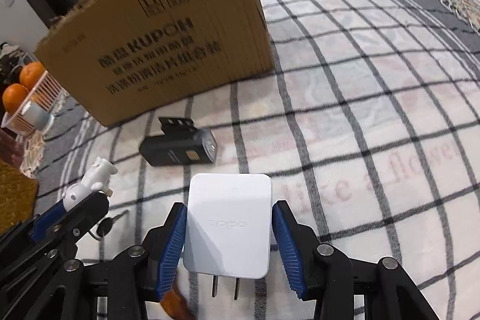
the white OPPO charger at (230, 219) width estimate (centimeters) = 4.1
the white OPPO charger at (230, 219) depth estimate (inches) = 4.0
